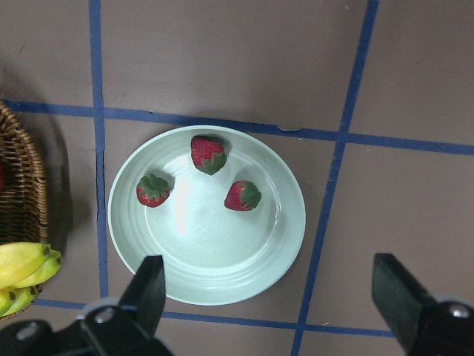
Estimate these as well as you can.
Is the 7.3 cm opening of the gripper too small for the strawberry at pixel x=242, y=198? no
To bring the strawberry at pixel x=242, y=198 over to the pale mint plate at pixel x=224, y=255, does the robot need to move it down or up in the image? down
